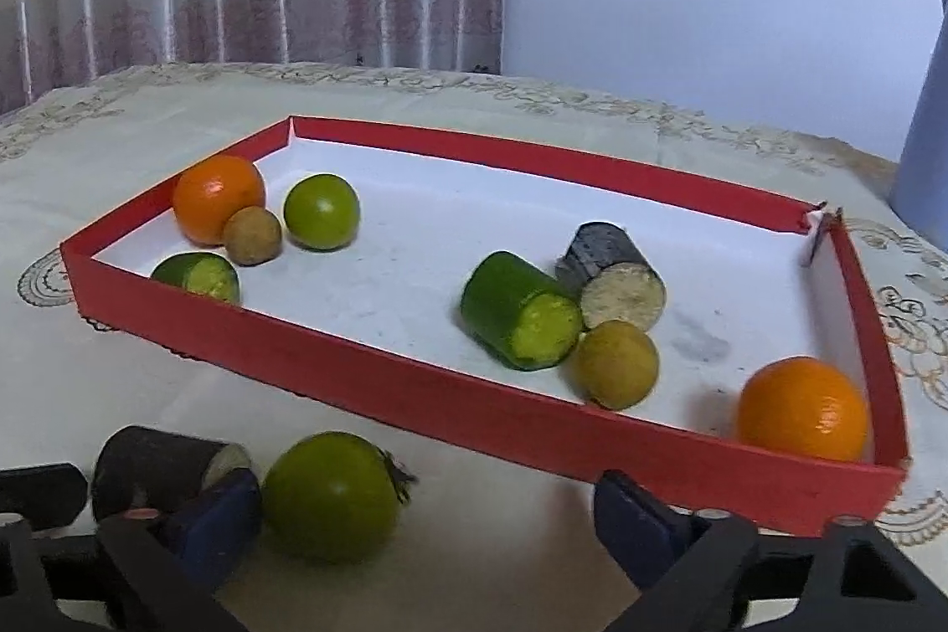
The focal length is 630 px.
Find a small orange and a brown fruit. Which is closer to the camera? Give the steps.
Small orange: pixel (798, 405), depth ≈ 15.4 cm
Brown fruit: pixel (254, 238), depth ≈ 26.8 cm
Compare the depths: 15.4 < 26.8
Closer to the camera: small orange
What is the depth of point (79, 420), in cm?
19.6
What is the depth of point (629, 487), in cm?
11.9
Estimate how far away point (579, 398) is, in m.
0.213
